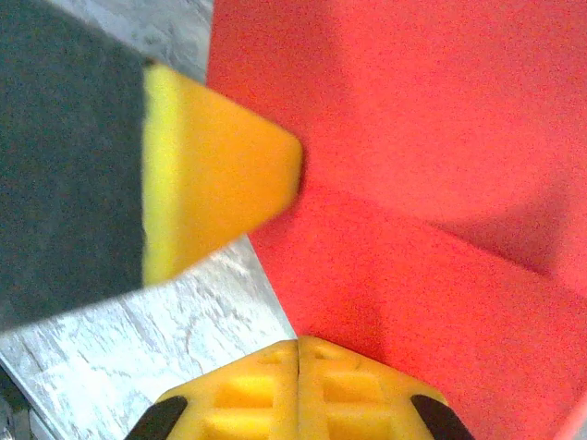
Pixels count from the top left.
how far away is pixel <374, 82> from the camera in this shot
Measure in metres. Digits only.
0.070
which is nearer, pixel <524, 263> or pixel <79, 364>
pixel <524, 263>
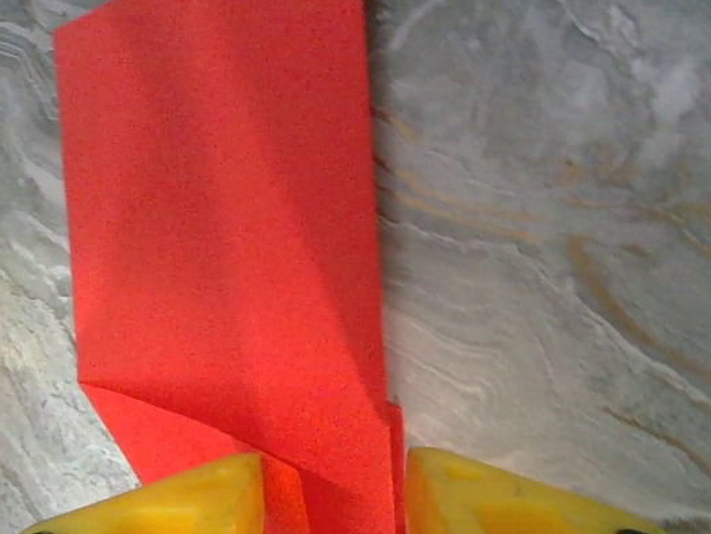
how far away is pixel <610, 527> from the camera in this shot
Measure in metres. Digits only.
0.064
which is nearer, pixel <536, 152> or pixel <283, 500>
pixel <536, 152>
